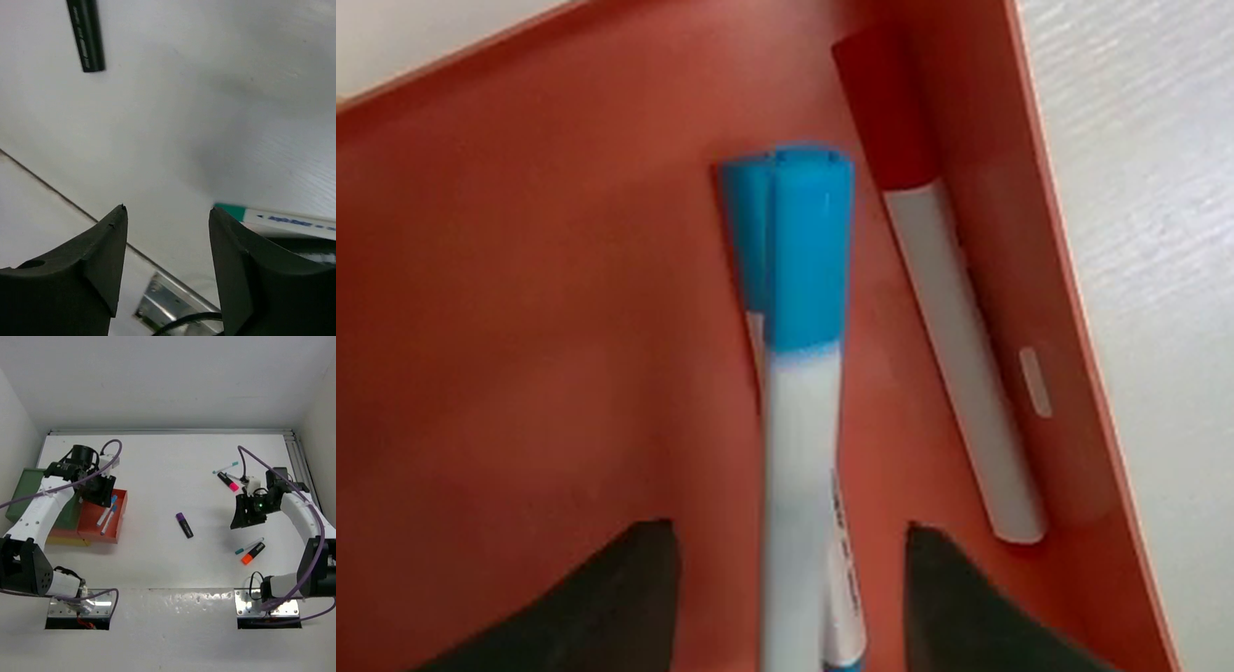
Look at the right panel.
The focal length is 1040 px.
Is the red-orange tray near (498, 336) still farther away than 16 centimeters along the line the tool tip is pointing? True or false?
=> false
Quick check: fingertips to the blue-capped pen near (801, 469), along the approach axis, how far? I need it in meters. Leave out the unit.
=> 0.016
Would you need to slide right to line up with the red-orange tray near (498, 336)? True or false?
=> false
